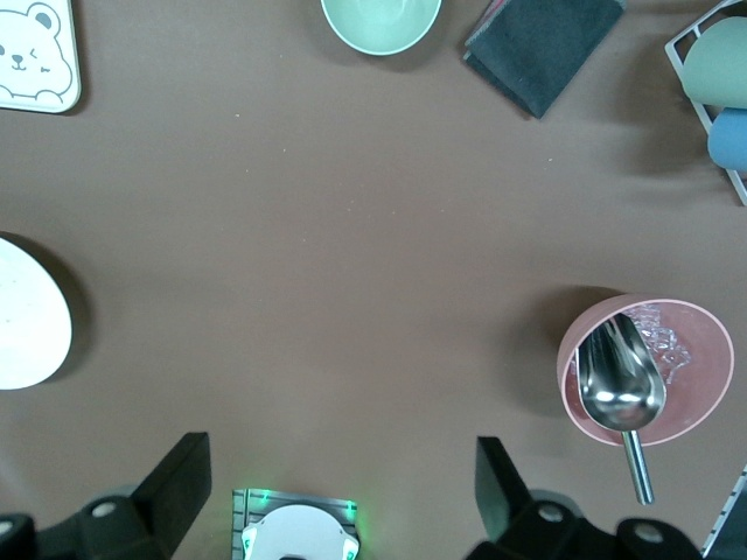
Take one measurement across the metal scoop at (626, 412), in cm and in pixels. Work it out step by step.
Actual size ≈ 8.3 cm
Edge pixels: (602, 426), (665, 391)
Apparent size = sqrt((665 - 602)^2 + (426 - 391)^2) = 72 px
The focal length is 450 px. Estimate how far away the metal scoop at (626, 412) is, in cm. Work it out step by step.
Depth = focal length * actual size / apparent size = 450 * 8.3 / 72 = 51.9 cm
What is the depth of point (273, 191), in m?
0.553
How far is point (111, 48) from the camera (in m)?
0.503
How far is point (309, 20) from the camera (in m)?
0.491
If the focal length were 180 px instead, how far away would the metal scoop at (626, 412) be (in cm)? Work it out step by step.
Depth = focal length * actual size / apparent size = 180 * 8.3 / 72 = 20.8 cm
